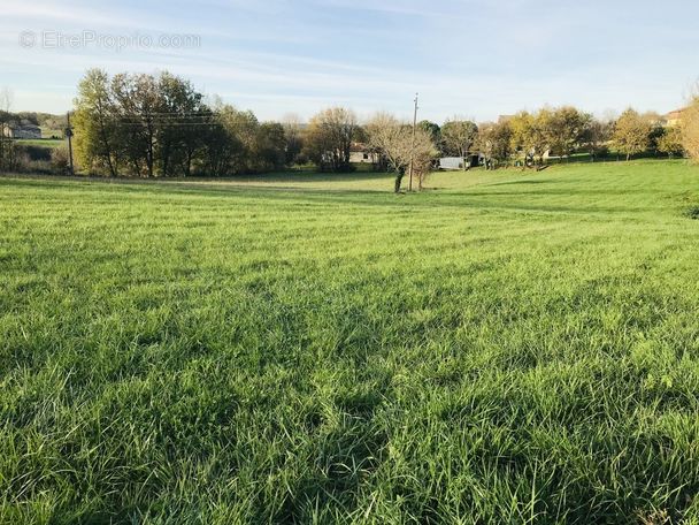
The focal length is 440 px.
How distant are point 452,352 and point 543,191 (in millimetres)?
44254

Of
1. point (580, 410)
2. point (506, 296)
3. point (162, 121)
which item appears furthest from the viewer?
point (162, 121)

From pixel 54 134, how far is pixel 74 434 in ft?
271

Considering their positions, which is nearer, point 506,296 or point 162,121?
point 506,296

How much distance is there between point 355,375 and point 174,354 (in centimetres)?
126

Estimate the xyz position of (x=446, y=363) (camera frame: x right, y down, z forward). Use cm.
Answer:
(66, 68, 295)

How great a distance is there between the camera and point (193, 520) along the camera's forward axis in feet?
5.31

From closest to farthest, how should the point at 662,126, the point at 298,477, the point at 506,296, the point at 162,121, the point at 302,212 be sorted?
the point at 298,477 → the point at 506,296 → the point at 302,212 → the point at 162,121 → the point at 662,126

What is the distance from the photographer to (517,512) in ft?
5.43

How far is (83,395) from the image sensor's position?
92.4 inches

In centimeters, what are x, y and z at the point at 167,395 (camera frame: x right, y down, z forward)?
(-102, 74, 243)

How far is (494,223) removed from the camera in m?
12.5

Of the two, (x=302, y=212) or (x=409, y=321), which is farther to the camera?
(x=302, y=212)

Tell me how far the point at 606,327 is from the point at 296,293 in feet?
9.44

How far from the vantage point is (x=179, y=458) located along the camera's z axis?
6.45 ft

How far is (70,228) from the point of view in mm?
7914

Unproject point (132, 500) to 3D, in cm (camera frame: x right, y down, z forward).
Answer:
(-86, 94, 173)

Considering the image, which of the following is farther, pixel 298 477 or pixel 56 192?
pixel 56 192

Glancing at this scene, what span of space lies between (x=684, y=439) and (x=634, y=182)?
5167cm

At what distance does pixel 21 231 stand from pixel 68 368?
5.99 m

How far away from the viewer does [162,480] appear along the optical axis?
1841 millimetres

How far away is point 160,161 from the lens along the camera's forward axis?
57.6 m

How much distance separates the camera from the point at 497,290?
4.87 meters
